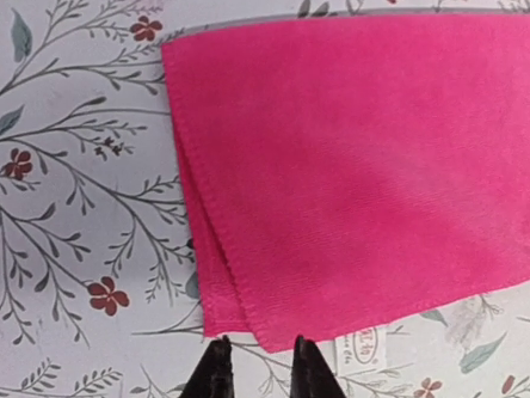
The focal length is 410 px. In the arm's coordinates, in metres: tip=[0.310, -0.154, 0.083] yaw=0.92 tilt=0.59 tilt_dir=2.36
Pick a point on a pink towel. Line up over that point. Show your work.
Pink towel: pixel (386, 167)
Where the gripper would land: (247, 294)
Offset right in the image ≈ 0.062 m
Offset up in the image ≈ 0.055 m
Image right, in the arm's axes = (cos(yaw), sin(yaw)) = (cos(0.92), sin(0.92)) = (0.606, 0.796)
Image up, in the arm's axes = (-sin(yaw), cos(yaw)) = (-0.796, 0.606)
Move = offset right × image right + offset up × image up = 0.062 × (0.606, 0.796) + 0.055 × (-0.796, 0.606) = (-0.006, 0.083) m
New position = tip + move = (0.310, -0.154) + (-0.006, 0.083) = (0.304, -0.071) m
Distance to move = √((-0.006)² + 0.083²) = 0.083 m
Lined up already (within 0.02 m)? 0.083 ≥ 0.02, so no
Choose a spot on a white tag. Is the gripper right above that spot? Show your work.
White tag: pixel (362, 351)
Where the gripper would land: (247, 294)
Offset right in the image ≈ 0.054 m
Offset up in the image ≈ -0.032 m
Image right, in the arm's axes = (cos(yaw), sin(yaw)) = (cos(0.92), sin(0.92)) = (0.606, 0.796)
Image up, in the arm's axes = (-sin(yaw), cos(yaw)) = (-0.796, 0.606)
Move = offset right × image right + offset up × image up = 0.054 × (0.606, 0.796) + (-0.032) × (-0.796, 0.606) = (0.058, 0.024) m
New position = tip + move = (0.310, -0.154) + (0.058, 0.024) = (0.368, -0.130) m
Distance to move = √(0.058² + 0.024²) = 0.063 m
Lined up (within 0.02 m)? 0.063 ≥ 0.02, so no
